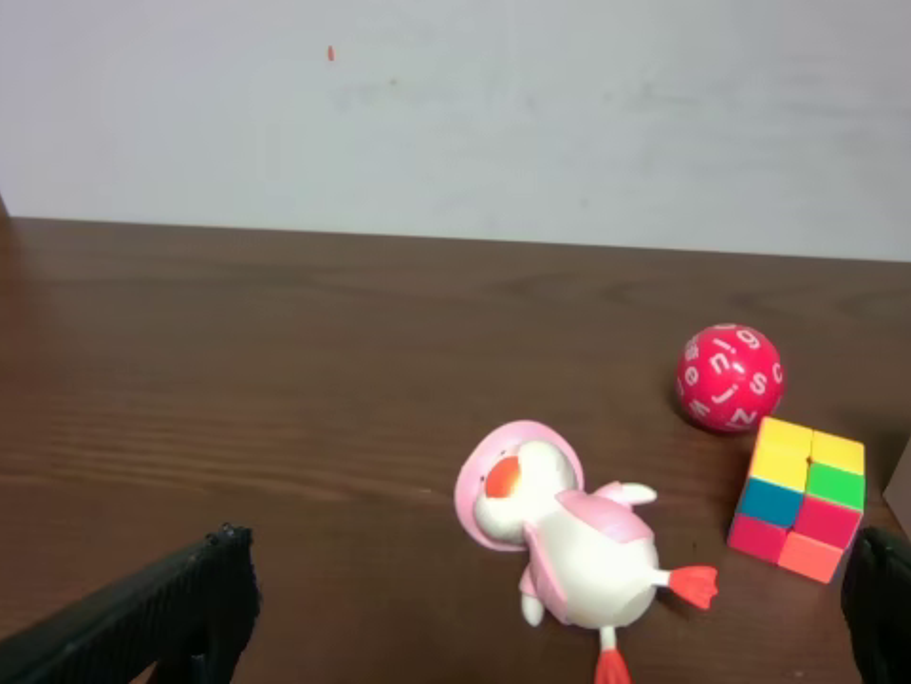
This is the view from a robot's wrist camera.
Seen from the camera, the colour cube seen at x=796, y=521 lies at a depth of 278 mm.
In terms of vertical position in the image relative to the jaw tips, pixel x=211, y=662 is further down.
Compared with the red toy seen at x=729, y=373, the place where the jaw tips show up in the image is lower.
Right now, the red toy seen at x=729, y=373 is 271 mm from the gripper tips.
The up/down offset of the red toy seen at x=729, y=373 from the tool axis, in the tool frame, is 94 mm down.
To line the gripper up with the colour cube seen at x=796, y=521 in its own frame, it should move 115 mm right and 122 mm down.
